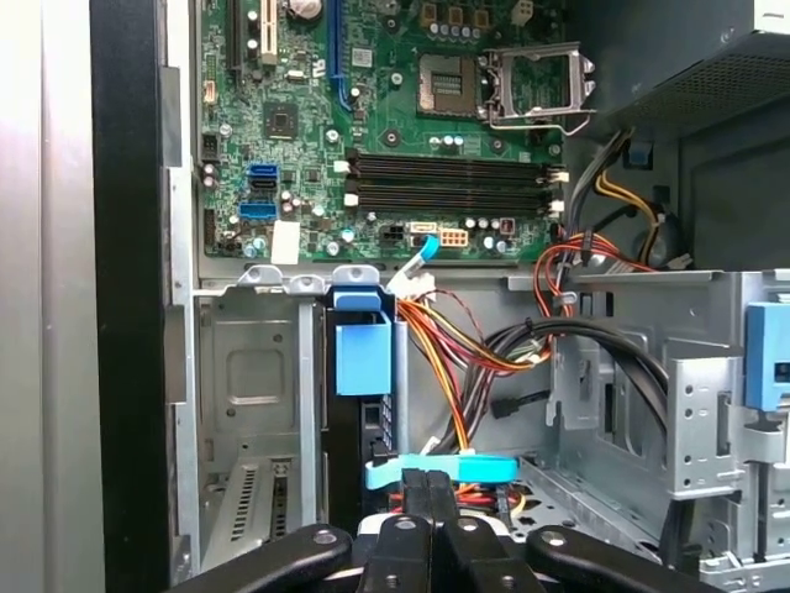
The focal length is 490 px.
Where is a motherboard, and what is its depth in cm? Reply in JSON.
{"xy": [352, 142], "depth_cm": 32.2}
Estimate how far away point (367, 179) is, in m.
0.321
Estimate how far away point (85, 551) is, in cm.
31.2
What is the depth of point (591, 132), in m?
0.354
